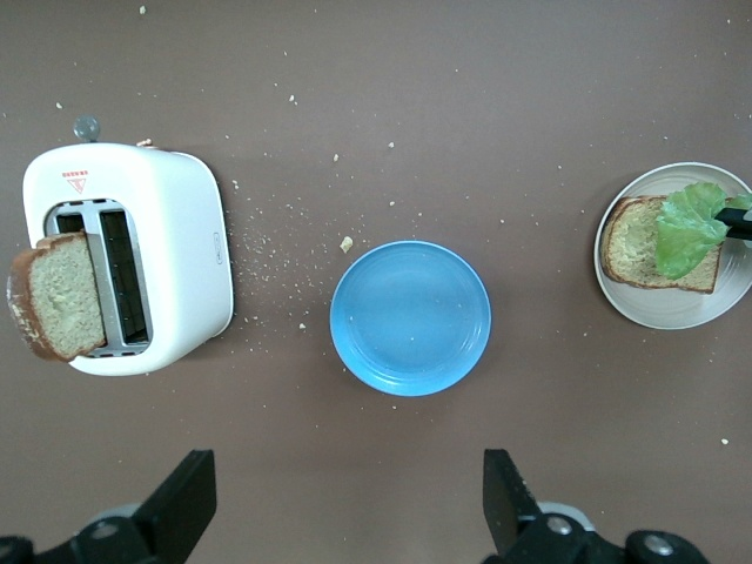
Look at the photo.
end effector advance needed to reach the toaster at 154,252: 263 mm
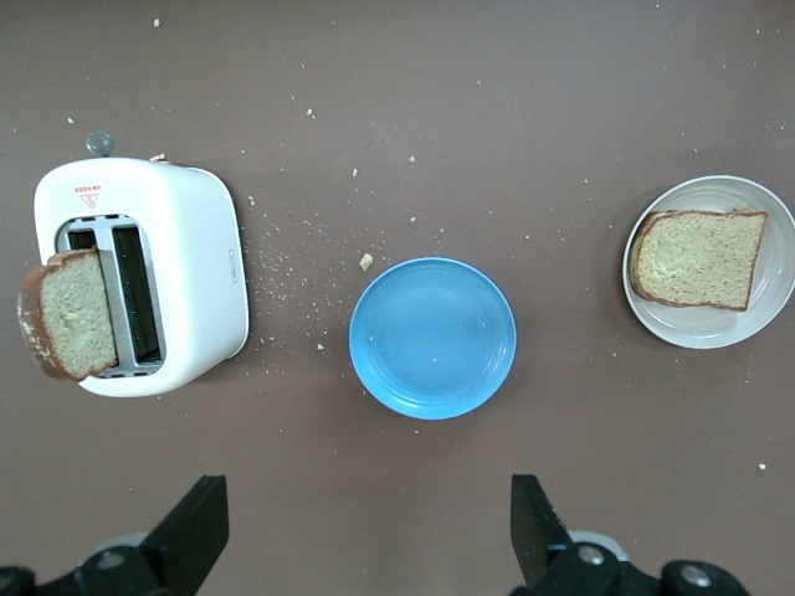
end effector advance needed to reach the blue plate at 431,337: 427 mm
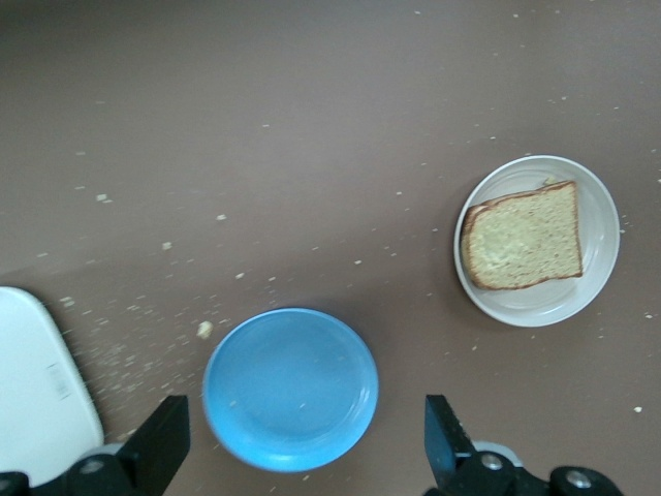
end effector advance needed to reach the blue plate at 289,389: 301 mm
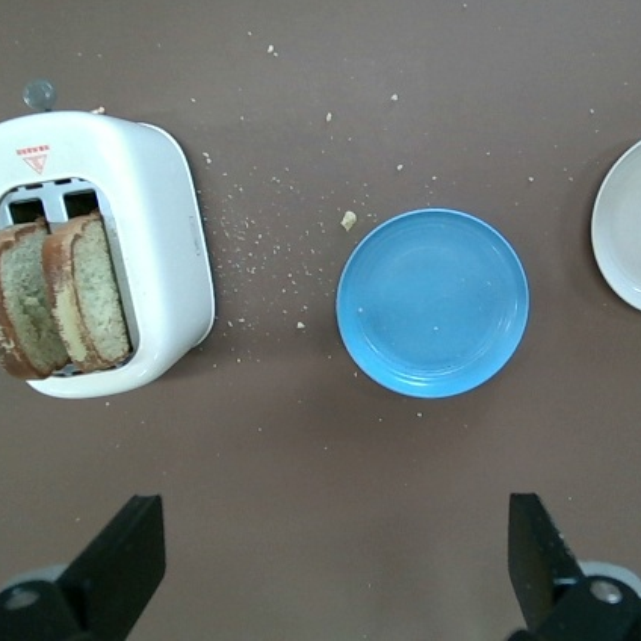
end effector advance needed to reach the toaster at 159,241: 308 mm
